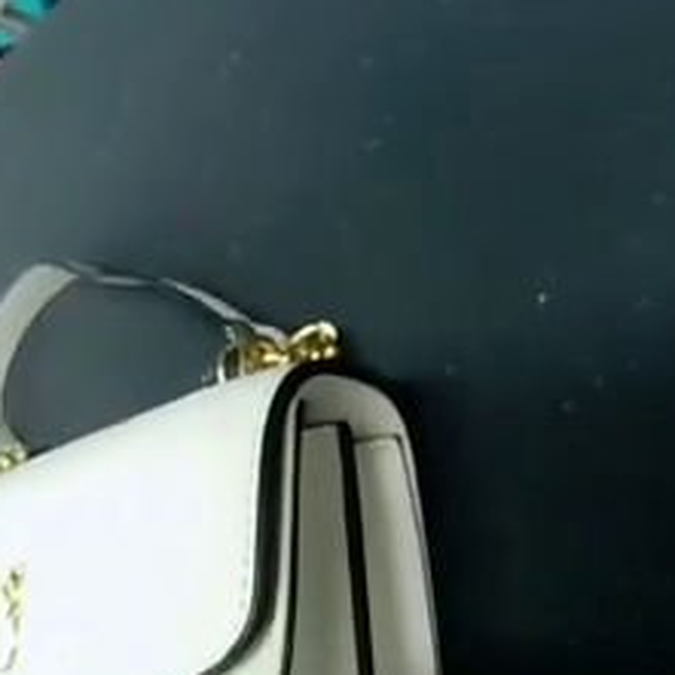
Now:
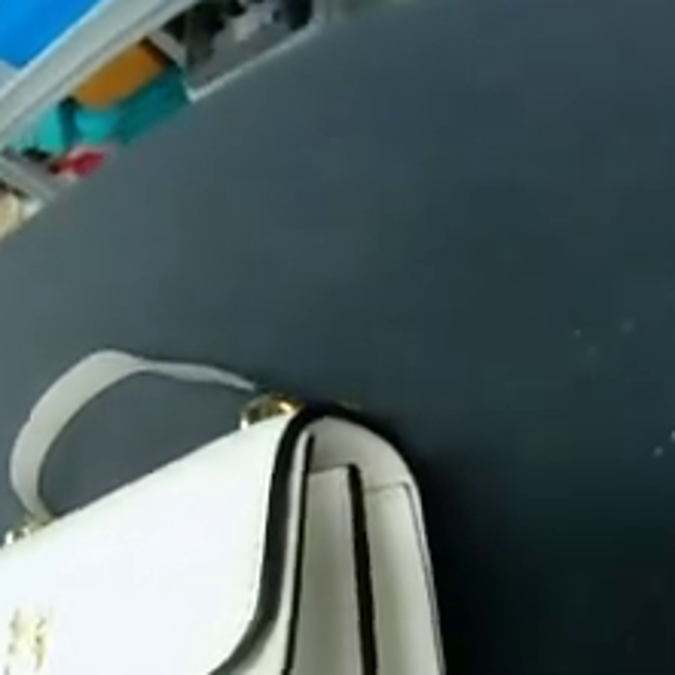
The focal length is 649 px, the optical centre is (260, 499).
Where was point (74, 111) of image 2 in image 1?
out of view
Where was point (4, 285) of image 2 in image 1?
[62, 43]
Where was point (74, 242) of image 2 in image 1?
out of view
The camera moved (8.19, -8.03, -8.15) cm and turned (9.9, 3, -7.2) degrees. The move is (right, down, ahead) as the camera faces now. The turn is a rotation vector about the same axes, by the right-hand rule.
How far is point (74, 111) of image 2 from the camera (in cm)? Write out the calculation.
Match in image 1: out of view, so can't triangulate
Depth by eye: about 176.0 cm
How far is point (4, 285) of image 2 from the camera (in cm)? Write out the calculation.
Match in image 1: (62, 43)
Lens distortion: too large to triangulate
Depth by eye: about 43.5 cm
